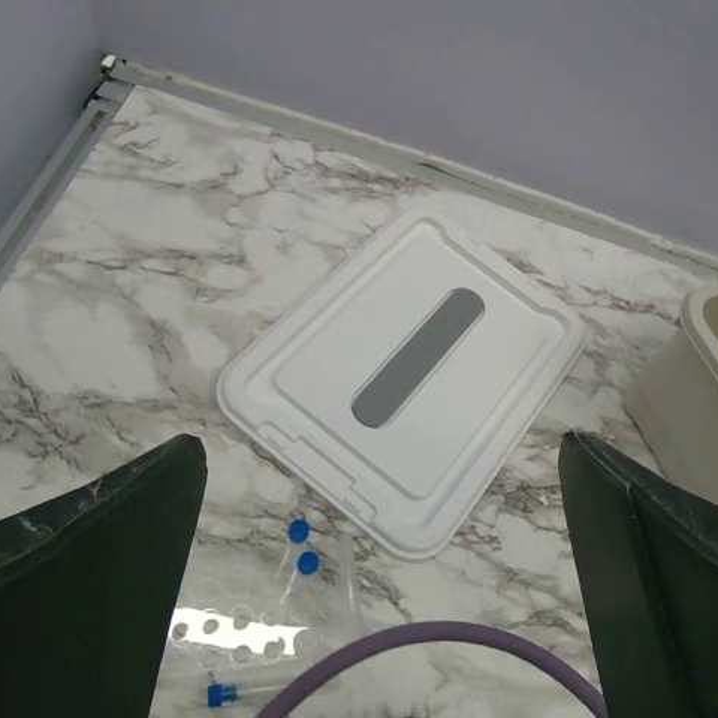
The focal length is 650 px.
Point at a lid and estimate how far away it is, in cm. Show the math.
Position in the image: (406, 374)
Edge pixels: (311, 293), (509, 453)
Size in the image = sqrt((509 - 311)^2 + (453 - 293)^2) = 255 px
Actual size: about 21.2 cm
Distance = focal length * actual size / size in the image = 650 * 21.2 / 255 = 54.0 cm
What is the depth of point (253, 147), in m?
0.629
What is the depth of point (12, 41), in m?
0.518
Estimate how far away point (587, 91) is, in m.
0.594
